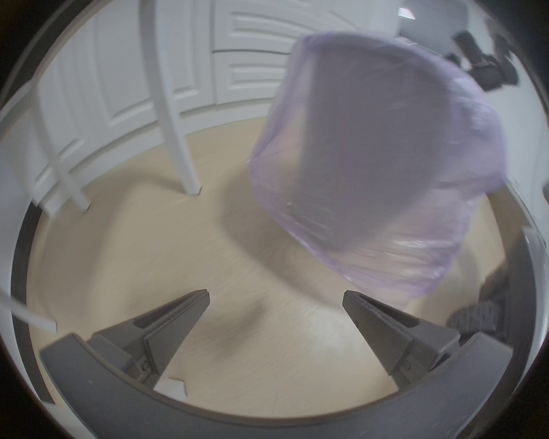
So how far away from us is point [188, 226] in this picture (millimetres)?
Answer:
237 millimetres
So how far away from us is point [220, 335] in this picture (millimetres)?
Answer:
151 millimetres
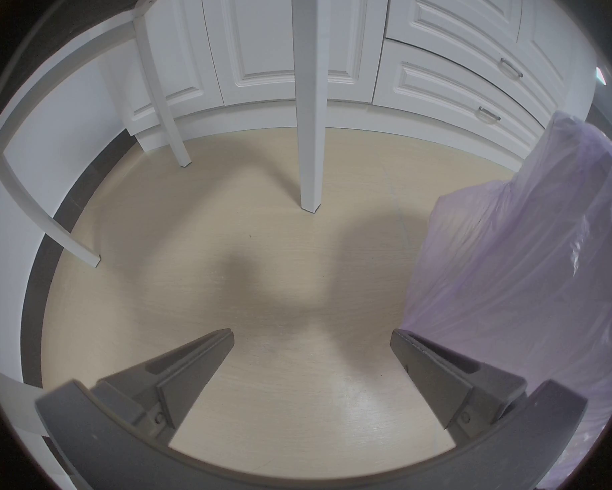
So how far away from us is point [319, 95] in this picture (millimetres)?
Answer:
138 millimetres
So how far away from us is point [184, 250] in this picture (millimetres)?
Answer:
251 millimetres
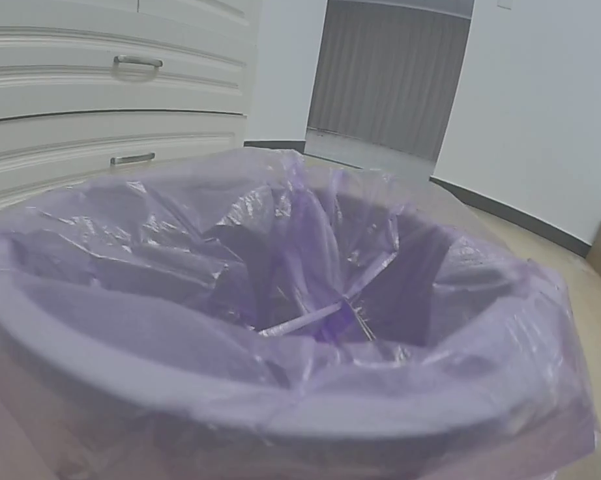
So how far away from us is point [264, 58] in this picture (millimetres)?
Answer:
1859 millimetres
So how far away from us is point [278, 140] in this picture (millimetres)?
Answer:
2297 millimetres
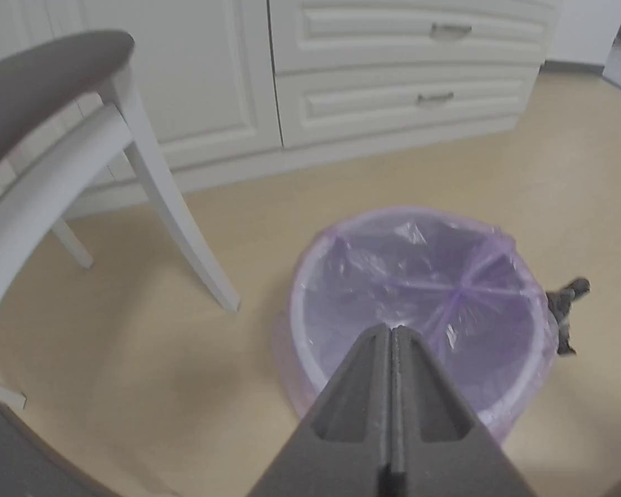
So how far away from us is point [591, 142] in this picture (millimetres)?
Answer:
710 millimetres
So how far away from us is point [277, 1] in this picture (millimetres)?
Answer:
393 millimetres
